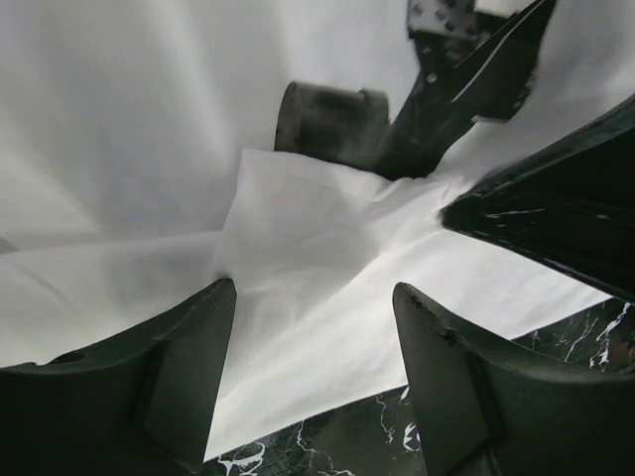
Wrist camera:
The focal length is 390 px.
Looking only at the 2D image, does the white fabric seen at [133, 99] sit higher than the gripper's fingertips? yes
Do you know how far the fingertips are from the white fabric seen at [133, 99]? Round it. 9 cm
